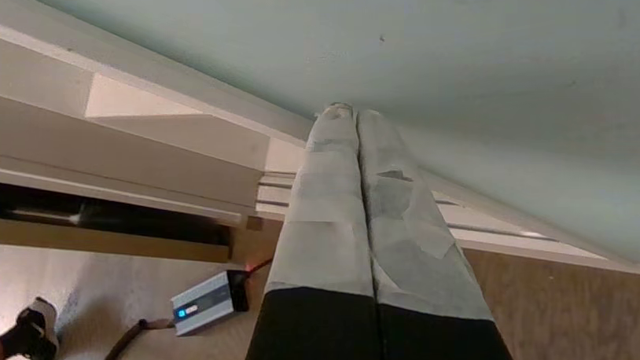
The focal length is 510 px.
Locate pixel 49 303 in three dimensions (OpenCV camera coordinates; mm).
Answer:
(-966, 441, 1794)

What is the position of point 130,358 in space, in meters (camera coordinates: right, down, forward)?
(-0.556, 0.520, 1.491)

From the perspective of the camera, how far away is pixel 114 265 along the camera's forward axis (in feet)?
5.320

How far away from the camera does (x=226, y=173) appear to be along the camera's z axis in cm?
112.7

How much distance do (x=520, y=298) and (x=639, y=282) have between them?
18.1 cm

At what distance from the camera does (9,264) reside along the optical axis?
82.41 inches

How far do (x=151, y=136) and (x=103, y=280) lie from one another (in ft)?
2.922

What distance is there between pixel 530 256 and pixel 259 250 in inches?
25.30

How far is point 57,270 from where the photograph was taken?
185.0 cm

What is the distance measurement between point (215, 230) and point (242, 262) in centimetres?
12.0

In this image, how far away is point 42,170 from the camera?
84.0cm

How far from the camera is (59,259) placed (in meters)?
1.848

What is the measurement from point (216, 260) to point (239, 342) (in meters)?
0.205

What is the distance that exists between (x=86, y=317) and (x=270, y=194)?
0.913 m

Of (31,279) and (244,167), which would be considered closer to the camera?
(244,167)

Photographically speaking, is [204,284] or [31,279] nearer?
[204,284]

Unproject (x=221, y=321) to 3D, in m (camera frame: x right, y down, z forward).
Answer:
(-0.245, 0.349, 1.269)

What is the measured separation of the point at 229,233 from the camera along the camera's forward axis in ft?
4.360

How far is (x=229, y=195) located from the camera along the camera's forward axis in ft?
3.747

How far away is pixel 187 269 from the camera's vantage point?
1412mm
